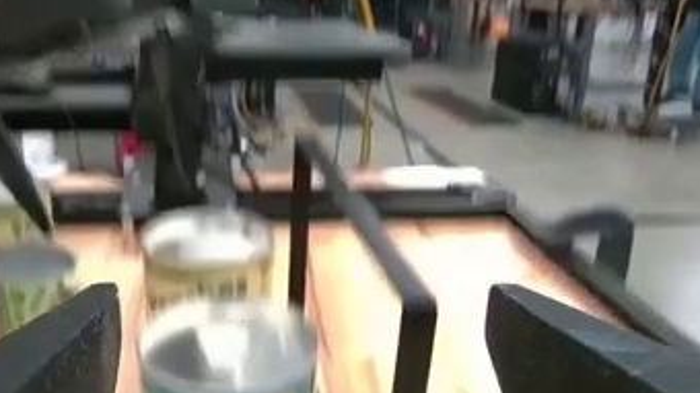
From where the picture was taken, the surface at column 515, row 19 is about 194 inches away.
Seen from the camera, the surface at column 291, row 363 lies at a depth of 10 inches.
The surface at column 678, row 270 is at a depth of 103 inches.
